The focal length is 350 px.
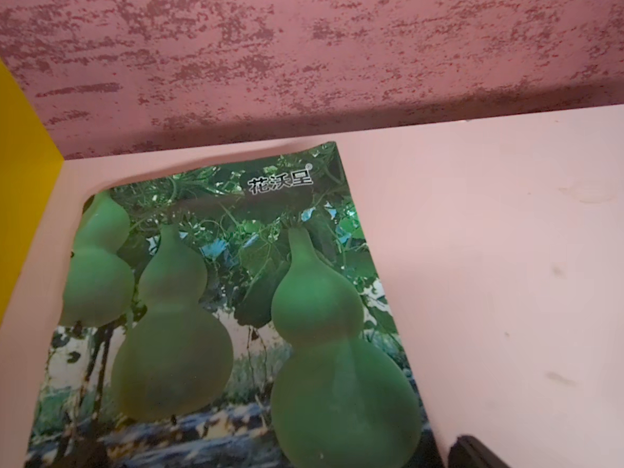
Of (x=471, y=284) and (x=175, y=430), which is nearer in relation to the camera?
(x=175, y=430)

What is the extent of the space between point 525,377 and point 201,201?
128 mm

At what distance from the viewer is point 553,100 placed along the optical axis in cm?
41.6

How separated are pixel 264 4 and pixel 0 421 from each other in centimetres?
27.7

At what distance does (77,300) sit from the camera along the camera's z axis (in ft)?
0.390

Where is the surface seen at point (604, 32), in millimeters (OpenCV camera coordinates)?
(267, -173, 369)

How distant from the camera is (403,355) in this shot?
11.3 cm

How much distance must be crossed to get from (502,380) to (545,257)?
0.053 metres

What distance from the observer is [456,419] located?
0.103 metres

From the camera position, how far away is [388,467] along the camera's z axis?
0.093m

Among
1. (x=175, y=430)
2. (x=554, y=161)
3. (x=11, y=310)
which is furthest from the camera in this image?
(x=554, y=161)

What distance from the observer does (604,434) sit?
10.4cm

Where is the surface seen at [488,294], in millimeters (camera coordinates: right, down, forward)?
(61, 20, 130)

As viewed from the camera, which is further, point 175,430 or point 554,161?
point 554,161

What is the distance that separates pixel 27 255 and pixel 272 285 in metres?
0.101

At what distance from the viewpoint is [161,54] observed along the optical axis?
0.271m

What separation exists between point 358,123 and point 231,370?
304mm

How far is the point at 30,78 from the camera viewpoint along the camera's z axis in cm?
25.8

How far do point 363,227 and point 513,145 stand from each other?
91 millimetres

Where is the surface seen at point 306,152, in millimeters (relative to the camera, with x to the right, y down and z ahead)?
(-3, -35, 166)

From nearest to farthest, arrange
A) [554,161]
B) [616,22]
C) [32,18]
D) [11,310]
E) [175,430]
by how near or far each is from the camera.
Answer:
1. [175,430]
2. [11,310]
3. [554,161]
4. [32,18]
5. [616,22]

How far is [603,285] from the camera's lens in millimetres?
135
